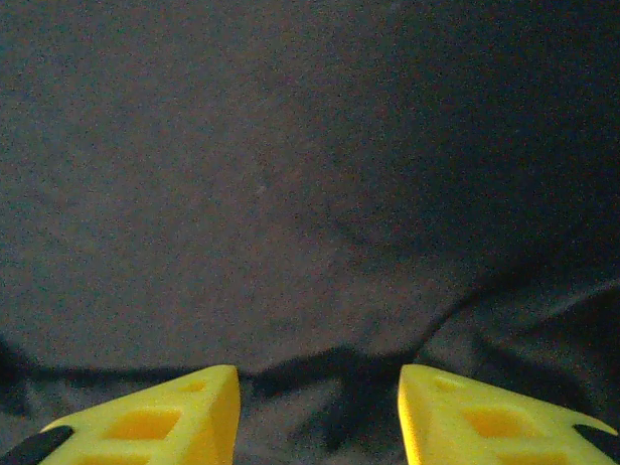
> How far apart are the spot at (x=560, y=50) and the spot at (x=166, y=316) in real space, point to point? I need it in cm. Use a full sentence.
The Euclidean distance from the spot at (x=560, y=50) to the spot at (x=166, y=316) measures 18.6 cm.
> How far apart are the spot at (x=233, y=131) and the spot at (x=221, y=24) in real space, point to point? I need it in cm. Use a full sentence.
The Euclidean distance from the spot at (x=233, y=131) to the spot at (x=221, y=24) measures 4.4 cm.
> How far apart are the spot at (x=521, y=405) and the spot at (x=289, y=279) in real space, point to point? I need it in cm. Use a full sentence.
The Euclidean distance from the spot at (x=521, y=405) to the spot at (x=289, y=279) measures 9.7 cm.
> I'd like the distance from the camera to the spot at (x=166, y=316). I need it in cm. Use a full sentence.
The camera sees the spot at (x=166, y=316) at a depth of 19.3 cm.
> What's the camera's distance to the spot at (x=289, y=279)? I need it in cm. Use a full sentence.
The estimated depth of the spot at (x=289, y=279) from the camera is 15.3 cm.
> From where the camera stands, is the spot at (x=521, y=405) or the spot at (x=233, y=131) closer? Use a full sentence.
Looking at the spot at (x=521, y=405) and the spot at (x=233, y=131), the camera sits closer to the spot at (x=521, y=405).
